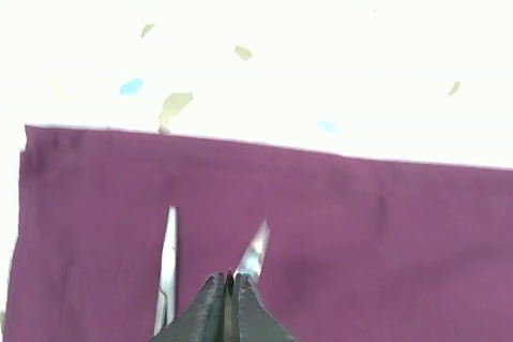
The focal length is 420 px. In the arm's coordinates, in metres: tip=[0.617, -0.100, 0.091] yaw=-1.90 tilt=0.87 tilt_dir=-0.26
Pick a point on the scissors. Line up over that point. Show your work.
Scissors: at (254, 255)
Going straight down, the gripper lands at: (247, 262)
Error right in the image ≈ 0.004 m
Error up in the image ≈ 0.004 m
Image right, in the arm's axes = (cos(yaw), sin(yaw)) = (cos(-1.90), sin(-1.90)) = (-0.323, -0.946)
Image up, in the arm's axes = (-sin(yaw), cos(yaw)) = (0.946, -0.323)
Move = error right × image right + error up × image up = 0.004 × (-0.323, -0.946) + 0.004 × (0.946, -0.323) = (0.002, -0.005) m
New position = tip + move = (0.617, -0.100) + (0.002, -0.005) = (0.619, -0.105) m
Length of the move = √(0.002² + (-0.005)²) = 0.005 m
Lined up already (within 0.02 m)? 0.005 < 0.02, so yes
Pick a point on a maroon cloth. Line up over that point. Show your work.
Maroon cloth: at (402, 265)
Going straight down, the gripper lands at: (247, 262)
Error right in the image ≈ 0.078 m
Error up in the image ≈ -0.001 m
Image right, in the arm's axes = (cos(yaw), sin(yaw)) = (cos(-1.90), sin(-1.90)) = (-0.323, -0.946)
Image up, in the arm's axes = (-sin(yaw), cos(yaw)) = (0.946, -0.323)
Move = error right × image right + error up × image up = 0.078 × (-0.323, -0.946) + (-0.001) × (0.946, -0.323) = (-0.026, -0.073) m
New position = tip + move = (0.617, -0.100) + (-0.026, -0.073) = (0.591, -0.173) m
Length of the move = √((-0.026)² + (-0.073)²) = 0.077 m
Lined up already (within 0.02 m)? 0.077 ≥ 0.02, so no
